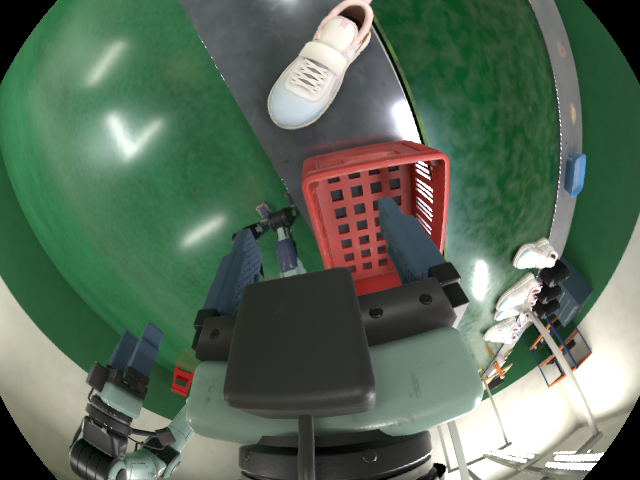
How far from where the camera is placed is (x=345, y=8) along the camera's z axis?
20.1cm

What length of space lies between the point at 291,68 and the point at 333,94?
0.301 feet

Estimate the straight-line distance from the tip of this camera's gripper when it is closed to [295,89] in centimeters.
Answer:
26.9

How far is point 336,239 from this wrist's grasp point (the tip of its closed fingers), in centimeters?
35.7

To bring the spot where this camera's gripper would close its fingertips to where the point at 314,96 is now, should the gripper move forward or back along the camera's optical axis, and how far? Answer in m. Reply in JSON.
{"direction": "forward", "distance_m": 0.138}

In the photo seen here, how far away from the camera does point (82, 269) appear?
1510mm

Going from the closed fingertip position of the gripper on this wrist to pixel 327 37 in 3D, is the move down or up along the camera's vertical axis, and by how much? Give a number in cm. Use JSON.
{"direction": "up", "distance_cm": 27.7}

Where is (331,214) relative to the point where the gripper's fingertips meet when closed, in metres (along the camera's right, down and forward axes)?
(0.029, -0.048, 0.318)

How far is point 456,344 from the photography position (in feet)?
0.158

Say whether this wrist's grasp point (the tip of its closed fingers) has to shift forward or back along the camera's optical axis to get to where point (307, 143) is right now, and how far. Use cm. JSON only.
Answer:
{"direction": "forward", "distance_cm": 24.0}

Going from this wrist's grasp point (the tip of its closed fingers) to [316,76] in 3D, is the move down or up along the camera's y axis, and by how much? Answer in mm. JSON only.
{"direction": "up", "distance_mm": 240}

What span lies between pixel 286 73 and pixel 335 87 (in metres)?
0.086

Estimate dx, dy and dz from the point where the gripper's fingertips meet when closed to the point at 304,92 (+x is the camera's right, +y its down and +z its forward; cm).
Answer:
(-2.2, -22.9, 13.0)

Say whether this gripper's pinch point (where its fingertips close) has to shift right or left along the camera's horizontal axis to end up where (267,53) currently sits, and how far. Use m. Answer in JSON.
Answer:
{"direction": "left", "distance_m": 0.097}

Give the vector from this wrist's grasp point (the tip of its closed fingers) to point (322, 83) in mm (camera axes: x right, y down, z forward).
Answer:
(7, -235, 115)

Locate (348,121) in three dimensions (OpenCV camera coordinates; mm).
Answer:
(56, -234, 376)

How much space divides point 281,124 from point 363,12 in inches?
10.10

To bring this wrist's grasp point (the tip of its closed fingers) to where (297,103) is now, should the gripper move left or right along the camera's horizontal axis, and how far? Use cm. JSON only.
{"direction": "left", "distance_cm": 3.4}

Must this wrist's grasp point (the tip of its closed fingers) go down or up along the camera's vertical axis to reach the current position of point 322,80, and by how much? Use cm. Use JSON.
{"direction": "up", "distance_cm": 23.8}

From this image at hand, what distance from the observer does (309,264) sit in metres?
1.546
